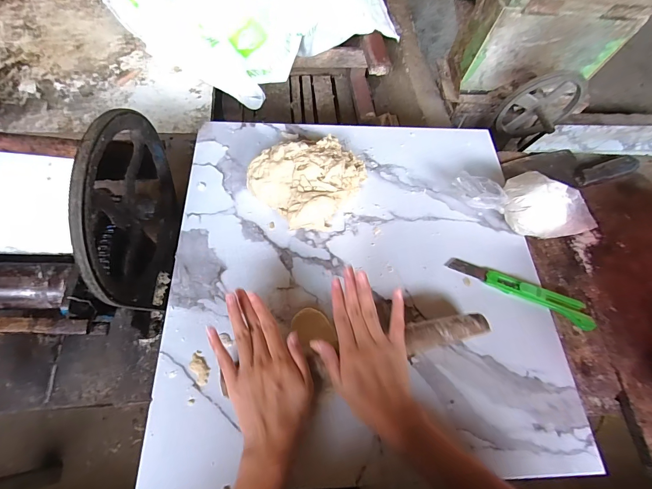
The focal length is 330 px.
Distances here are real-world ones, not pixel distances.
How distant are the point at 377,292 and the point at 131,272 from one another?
0.338 m

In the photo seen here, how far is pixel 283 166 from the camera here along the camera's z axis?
1.486ft

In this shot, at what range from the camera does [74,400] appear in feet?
1.816

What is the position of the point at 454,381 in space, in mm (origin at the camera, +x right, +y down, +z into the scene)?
(150, 160, 406)

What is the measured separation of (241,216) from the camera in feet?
1.551

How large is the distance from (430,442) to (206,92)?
0.870 m

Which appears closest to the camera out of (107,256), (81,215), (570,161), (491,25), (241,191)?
(81,215)

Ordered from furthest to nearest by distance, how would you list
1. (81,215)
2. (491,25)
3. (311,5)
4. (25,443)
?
1. (25,443)
2. (311,5)
3. (491,25)
4. (81,215)

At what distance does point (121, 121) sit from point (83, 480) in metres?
1.206

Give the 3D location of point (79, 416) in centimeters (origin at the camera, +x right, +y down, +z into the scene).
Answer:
(-78.0, 53.9, 106.9)

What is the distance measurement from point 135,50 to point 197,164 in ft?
2.077

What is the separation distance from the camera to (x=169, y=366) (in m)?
0.387

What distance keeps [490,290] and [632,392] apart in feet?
0.666

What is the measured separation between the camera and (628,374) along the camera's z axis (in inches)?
17.31

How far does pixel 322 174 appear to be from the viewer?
44.9 centimetres

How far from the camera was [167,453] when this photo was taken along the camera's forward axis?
0.355m

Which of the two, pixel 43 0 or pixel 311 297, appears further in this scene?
pixel 43 0

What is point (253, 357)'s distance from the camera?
0.350 m

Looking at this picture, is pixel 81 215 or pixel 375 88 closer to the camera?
pixel 81 215

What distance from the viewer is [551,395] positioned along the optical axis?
416 millimetres

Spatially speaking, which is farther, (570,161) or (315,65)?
(315,65)

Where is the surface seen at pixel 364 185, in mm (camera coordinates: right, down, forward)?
(58, -92, 513)

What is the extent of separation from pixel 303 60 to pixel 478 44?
48.4cm
